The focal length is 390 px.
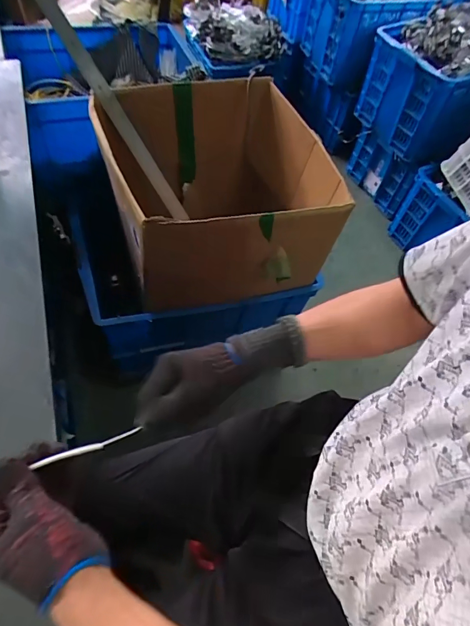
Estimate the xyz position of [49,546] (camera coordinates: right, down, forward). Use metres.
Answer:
(-0.152, 0.192, 0.321)

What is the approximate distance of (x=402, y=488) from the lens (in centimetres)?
29.6

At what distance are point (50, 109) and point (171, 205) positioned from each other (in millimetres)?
390

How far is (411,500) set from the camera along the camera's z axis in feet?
0.954

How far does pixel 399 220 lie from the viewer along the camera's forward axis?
1895 mm

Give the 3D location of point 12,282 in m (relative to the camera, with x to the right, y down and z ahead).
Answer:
(-0.394, -0.054, 0.694)

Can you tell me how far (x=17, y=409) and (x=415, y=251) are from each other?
579 mm

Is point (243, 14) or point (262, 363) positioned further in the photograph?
point (243, 14)

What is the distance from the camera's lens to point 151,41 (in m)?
1.354

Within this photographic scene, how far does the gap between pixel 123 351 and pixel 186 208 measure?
1.785 ft

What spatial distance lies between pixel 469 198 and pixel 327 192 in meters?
0.832

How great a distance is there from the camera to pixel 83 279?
1086 mm

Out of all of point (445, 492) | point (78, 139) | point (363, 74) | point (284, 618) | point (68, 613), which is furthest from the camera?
point (363, 74)

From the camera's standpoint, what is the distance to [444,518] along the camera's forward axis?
245 mm

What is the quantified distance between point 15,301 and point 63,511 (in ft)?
1.462

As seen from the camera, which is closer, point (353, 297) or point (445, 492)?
point (445, 492)

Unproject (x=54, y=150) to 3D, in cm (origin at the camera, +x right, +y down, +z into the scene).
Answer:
(-51.0, -46.0, 110.7)

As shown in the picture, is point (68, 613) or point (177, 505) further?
point (177, 505)

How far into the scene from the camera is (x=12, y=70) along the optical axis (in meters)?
1.009

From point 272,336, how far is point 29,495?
11.43 inches

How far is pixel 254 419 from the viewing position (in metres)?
0.553

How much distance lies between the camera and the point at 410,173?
5.953ft

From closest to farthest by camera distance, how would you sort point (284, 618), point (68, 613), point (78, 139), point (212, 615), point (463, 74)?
point (68, 613) → point (284, 618) → point (212, 615) → point (78, 139) → point (463, 74)
